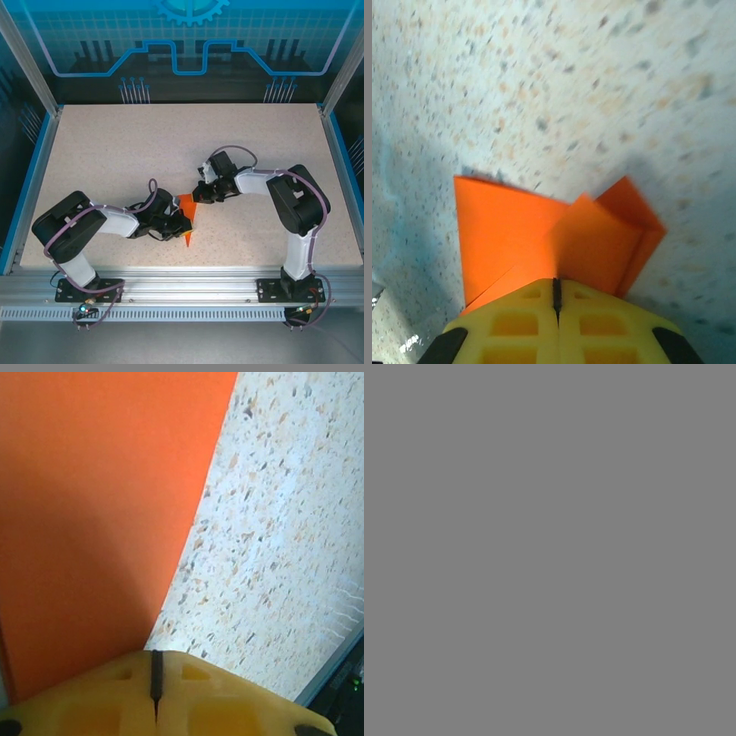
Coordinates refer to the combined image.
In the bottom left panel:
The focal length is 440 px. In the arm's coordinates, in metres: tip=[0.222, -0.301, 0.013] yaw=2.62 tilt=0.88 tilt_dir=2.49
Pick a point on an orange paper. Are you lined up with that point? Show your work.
Orange paper: at (95, 450)
Going straight down, the gripper lands at: (140, 664)
Gap right in the image: about -0.009 m
Gap up in the image: about 0.055 m
Image right, in the arm's axes = (cos(yaw), sin(yaw)) = (cos(2.62), sin(2.62)) = (-0.867, 0.498)
Image up, in the arm's axes = (-sin(yaw), cos(yaw)) = (-0.498, -0.867)
Move = gap right * image right + gap up * image up = -0.009 * (-0.867, 0.498) + 0.055 * (-0.498, -0.867) = (-0.020, -0.052) m
Goal = tip + move = (0.222, -0.301) + (-0.020, -0.052) = (0.202, -0.353) m
Length of the move = sqrt((-0.020)^2 + (-0.052)^2) = 0.056 m
Lined up (within 0.02 m)? 0.056 >= 0.02, so no
